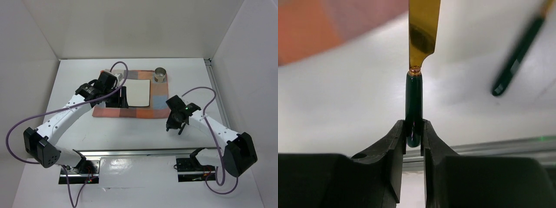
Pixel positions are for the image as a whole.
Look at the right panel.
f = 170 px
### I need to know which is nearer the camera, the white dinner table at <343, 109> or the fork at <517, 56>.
The fork

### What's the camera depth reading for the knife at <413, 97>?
123 millimetres

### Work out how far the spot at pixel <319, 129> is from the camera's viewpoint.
292 millimetres

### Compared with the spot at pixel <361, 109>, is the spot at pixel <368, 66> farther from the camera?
No

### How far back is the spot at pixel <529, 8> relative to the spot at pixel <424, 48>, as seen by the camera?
36 millimetres

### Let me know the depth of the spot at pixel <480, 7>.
152 millimetres

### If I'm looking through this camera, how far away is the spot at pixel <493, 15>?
153 millimetres

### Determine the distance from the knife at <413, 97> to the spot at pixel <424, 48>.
35 millimetres

